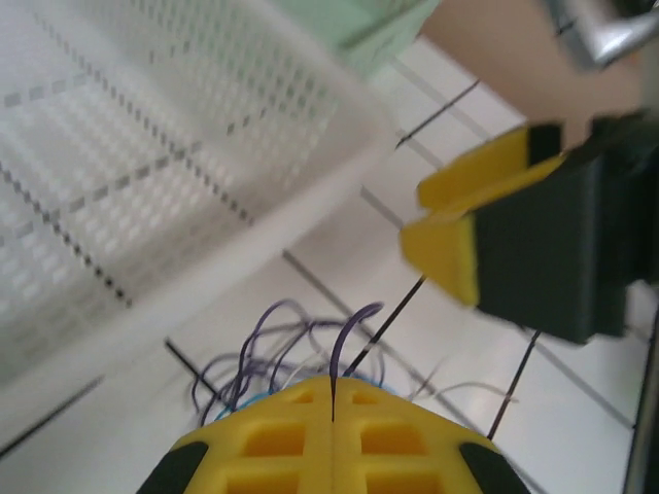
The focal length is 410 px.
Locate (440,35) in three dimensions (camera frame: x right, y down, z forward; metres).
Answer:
(0.159, -0.302, 0.570)

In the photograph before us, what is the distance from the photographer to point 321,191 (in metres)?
0.194

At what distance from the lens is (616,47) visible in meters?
0.137

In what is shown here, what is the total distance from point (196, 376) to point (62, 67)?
26.0 cm

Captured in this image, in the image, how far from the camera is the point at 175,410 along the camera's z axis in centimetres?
22.0

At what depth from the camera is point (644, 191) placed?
11.9cm

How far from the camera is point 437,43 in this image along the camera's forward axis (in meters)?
0.577

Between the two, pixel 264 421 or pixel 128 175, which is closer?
pixel 264 421

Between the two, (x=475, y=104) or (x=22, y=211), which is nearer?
(x=22, y=211)

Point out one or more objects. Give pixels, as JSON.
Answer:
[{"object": "cables", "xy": [347, 330]}]

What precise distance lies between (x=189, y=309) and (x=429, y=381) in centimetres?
19.2

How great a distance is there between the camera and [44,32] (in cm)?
32.1

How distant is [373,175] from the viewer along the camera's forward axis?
36.7cm

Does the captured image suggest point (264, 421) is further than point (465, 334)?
No

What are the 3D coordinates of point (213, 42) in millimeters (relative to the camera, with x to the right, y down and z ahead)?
(-81, -147, 287)

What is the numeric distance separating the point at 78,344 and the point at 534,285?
0.146 m

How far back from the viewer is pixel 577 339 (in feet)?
0.417

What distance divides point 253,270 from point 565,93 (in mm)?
532
